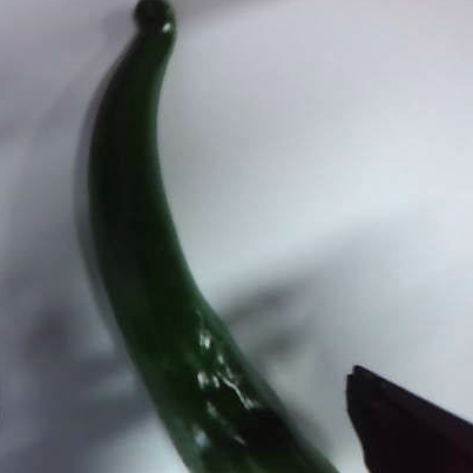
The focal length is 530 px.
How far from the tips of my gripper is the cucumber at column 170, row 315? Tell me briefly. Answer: Measured at the fingertips, my distance to the cucumber at column 170, row 315 is 1.8 cm.
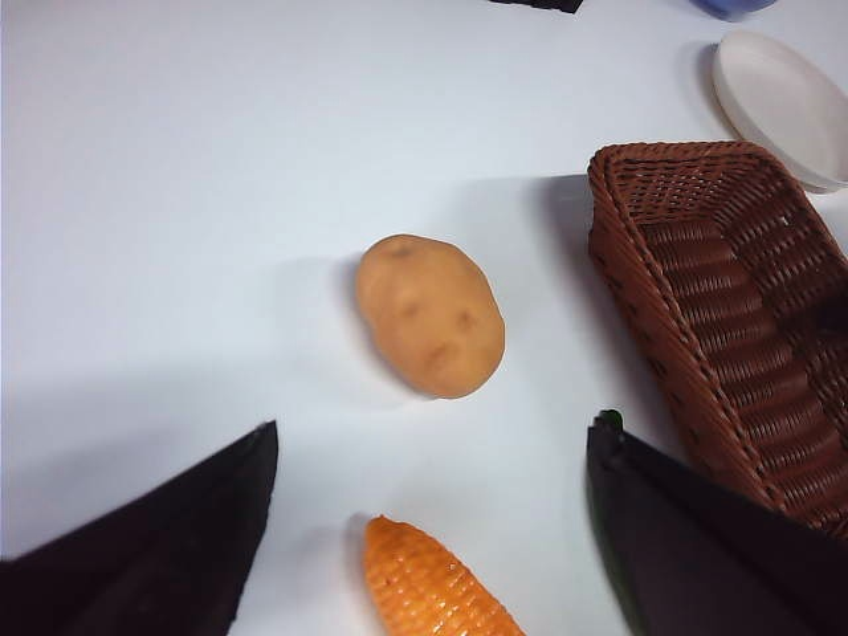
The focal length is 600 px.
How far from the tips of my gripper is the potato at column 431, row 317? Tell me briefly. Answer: Measured at the fingertips, my distance to the potato at column 431, row 317 is 16.0 cm.
